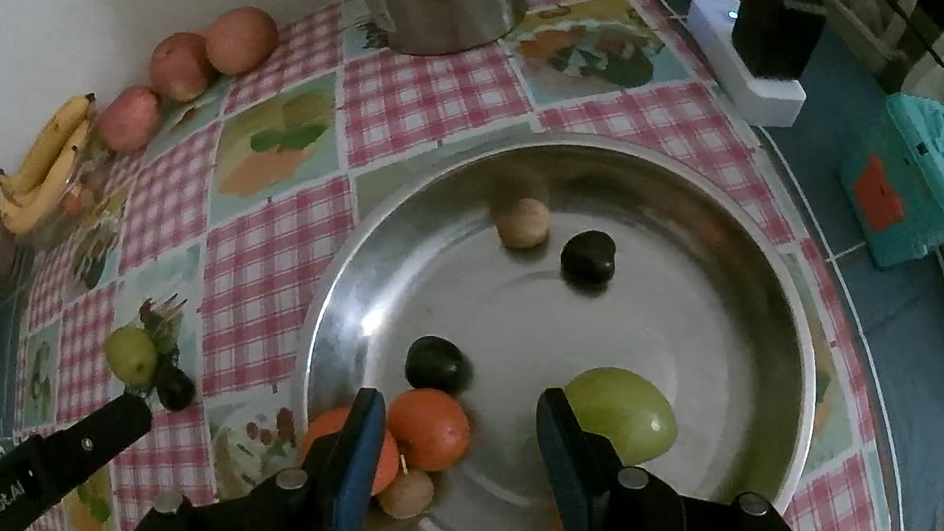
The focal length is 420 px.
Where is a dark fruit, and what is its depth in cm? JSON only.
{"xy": [590, 251], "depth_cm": 18.5}
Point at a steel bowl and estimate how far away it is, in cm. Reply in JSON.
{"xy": [701, 310], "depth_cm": 17.6}
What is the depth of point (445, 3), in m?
0.237
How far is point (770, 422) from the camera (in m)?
0.139
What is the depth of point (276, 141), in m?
0.279
